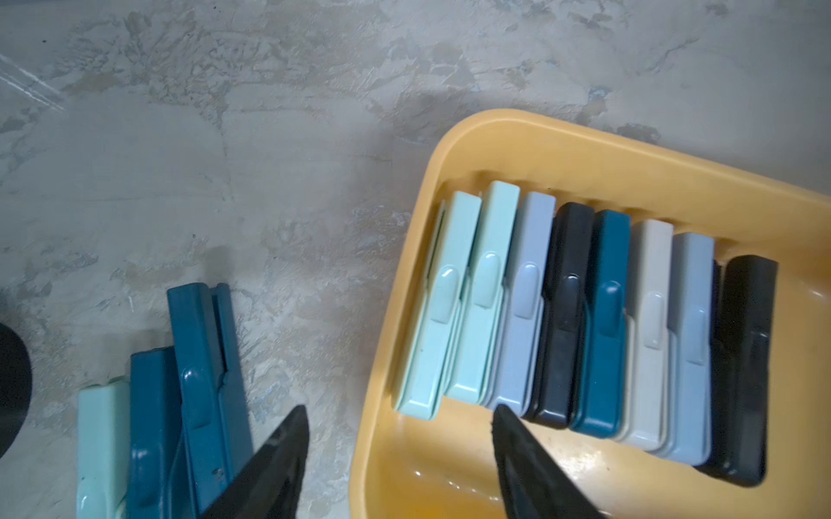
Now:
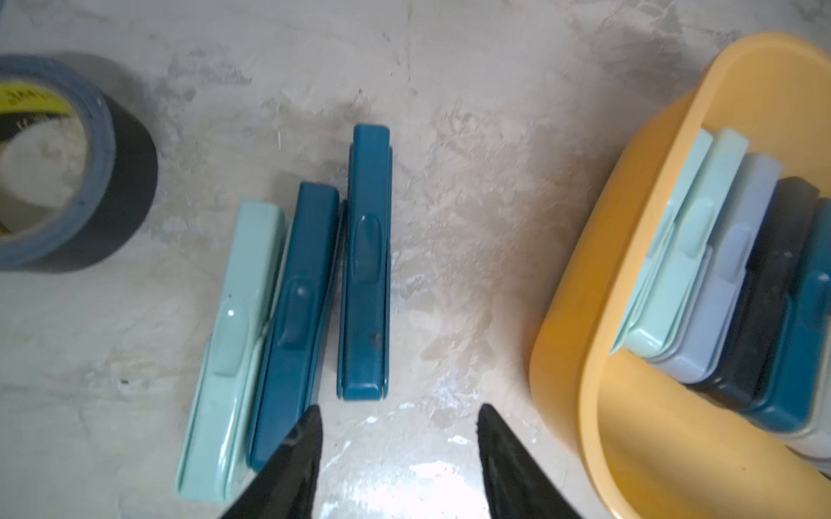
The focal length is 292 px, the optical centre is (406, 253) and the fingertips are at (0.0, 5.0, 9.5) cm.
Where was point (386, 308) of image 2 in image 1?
[224, 443]
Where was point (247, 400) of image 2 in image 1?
out of view
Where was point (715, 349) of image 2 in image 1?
[527, 382]
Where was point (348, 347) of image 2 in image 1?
[196, 488]
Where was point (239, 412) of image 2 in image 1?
out of view
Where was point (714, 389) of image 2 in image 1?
[537, 417]
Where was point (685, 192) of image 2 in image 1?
[467, 252]
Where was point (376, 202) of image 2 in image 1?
[196, 354]
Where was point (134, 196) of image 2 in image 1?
[8, 400]
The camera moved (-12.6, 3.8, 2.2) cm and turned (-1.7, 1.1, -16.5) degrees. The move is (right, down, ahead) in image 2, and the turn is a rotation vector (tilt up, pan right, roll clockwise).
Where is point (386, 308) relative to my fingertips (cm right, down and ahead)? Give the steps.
In image 1: (224, 443)
Lens distortion: small
Corrected for the turn = (224, 443) rotated by (1.7, -1.1, 16.5) degrees = (174, 374)
Shift in x = 174 - 386 = -212 px
Pixels from centre = 174 - 406 = -232 px
Depth = (focal length * move right - pixels from centre * move ahead) / shift = (292 * (-12.6) - (-232) * 2.2) / (-212) = (-3679.2 - (-510.4)) / (-212) = -3168.8 / (-212) = 14.9 cm
Right of the camera = (x - centre x) * depth / focal length = (386 - 406) * 14.9 / 292 = -1.0 cm
Down from the camera = (y - centre y) * depth / focal length = (308 - 253) * 14.9 / 292 = 2.8 cm
Offset = (right, down, depth) - fingertips = (-1.0, 2.8, 14.9) - (0.0, 5.0, 9.5) = (-1.0, -2.2, 5.4) cm
Between the fingers? no
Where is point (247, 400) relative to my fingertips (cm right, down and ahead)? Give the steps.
In image 1: out of view, so can't triangulate
Depth ≈ 14.0 cm
Right of the camera ≈ -7.6 cm
Down from the camera ≈ 6.6 cm
Offset = (right, down, depth) - fingertips = (-7.6, 6.6, 14.0) - (0.0, 5.0, 9.5) = (-7.6, 1.6, 4.5) cm
Between the fingers? no
